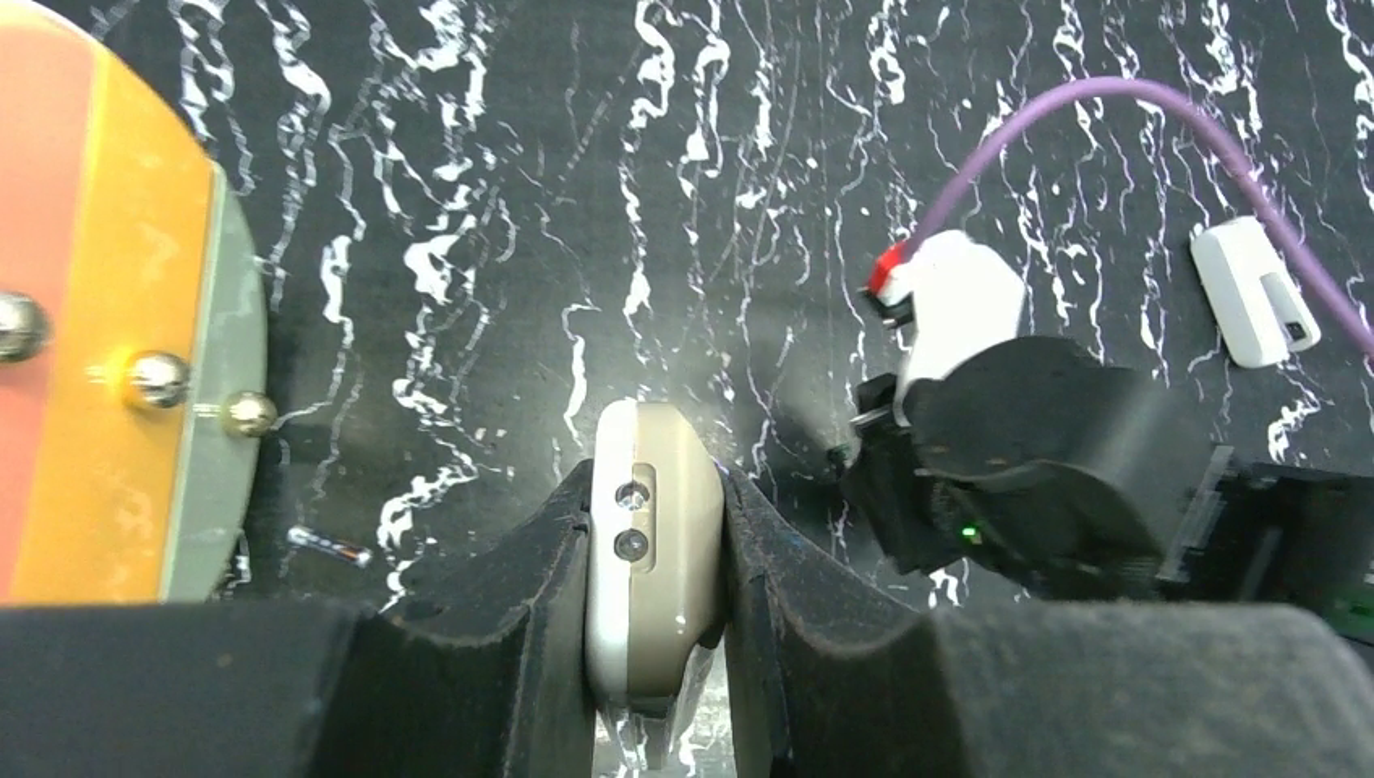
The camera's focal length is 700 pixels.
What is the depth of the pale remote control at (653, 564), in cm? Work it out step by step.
Actual size ≈ 4.6 cm
Edges: (647, 706), (661, 403)
Size in pixels = √((661 − 647)² + (706 − 403)²) = 303 px
Depth = focal length × actual size / size in pixels = 700 × 4.6 / 303 = 10.6 cm
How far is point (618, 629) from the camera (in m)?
0.10
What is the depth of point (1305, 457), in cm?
50.6
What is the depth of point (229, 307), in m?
0.32
